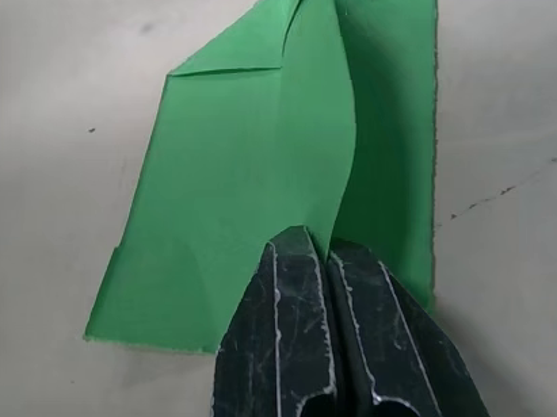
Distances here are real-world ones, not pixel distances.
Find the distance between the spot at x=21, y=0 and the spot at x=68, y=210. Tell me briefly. 92 mm
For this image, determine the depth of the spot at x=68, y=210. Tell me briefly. Looks like 137 mm.
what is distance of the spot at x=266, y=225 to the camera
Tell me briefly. Depth: 111 mm.
